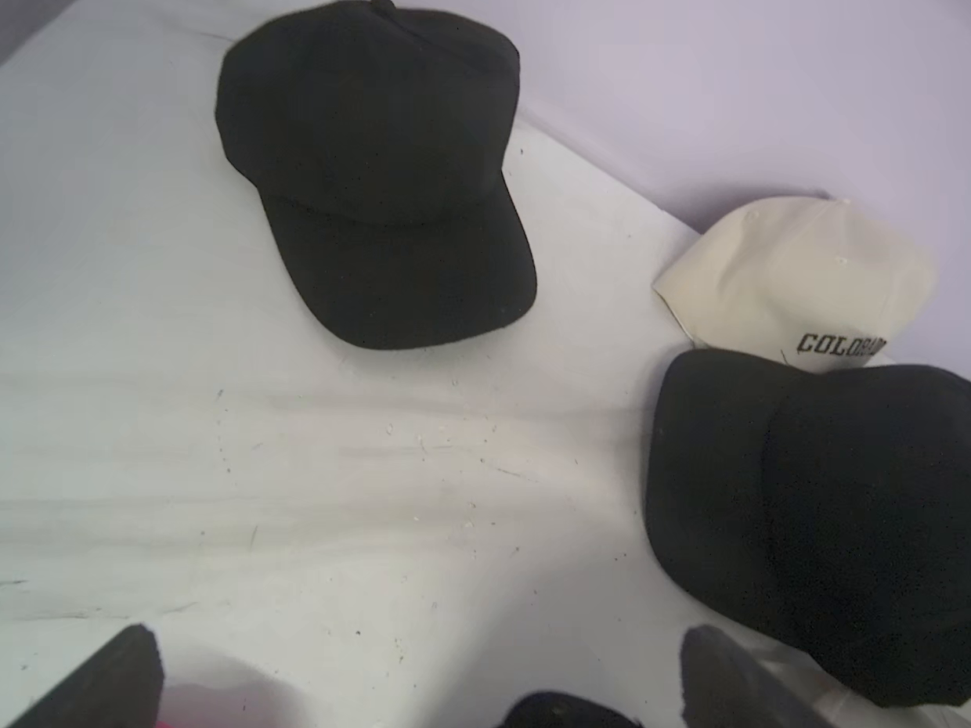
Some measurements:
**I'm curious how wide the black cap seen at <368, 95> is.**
Around 0.165 meters, I'd say.

